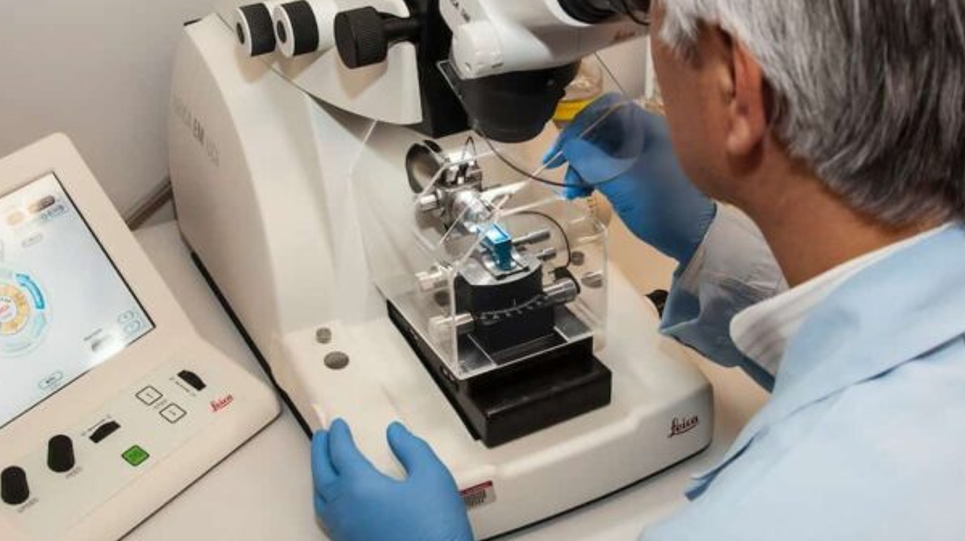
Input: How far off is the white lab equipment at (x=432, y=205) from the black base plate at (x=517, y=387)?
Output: 15 centimeters
